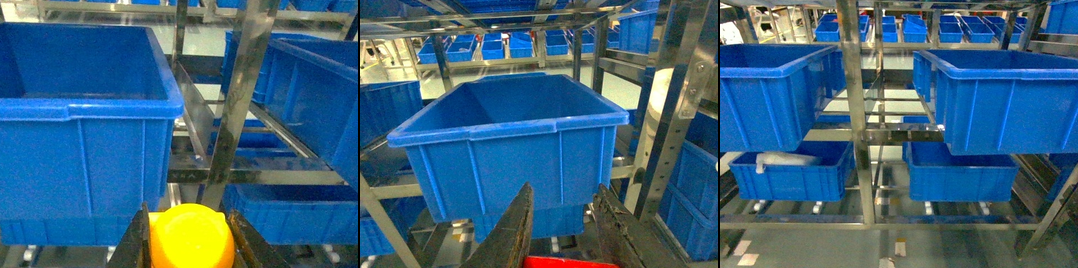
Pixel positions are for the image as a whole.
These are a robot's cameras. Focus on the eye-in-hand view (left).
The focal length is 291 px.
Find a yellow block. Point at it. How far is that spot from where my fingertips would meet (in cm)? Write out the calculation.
Where the fingertips would meet: pixel (186, 223), depth ≈ 10.0 cm
Yellow block: pixel (191, 246), depth ≈ 8.4 cm
Ahead = object depth - fingertip depth = 8.4 - 10.0 = -1.6 cm
Right of the fingertips ≈ 0.0 cm
Down from the fingertips ≈ 0.3 cm
Total distance = √(ahead² + right² + down²) = √((-1.6)² + 0.0² + 0.3²) = 1.6 cm
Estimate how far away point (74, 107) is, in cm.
27.2
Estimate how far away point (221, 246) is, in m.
0.085
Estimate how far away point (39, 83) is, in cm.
72.0
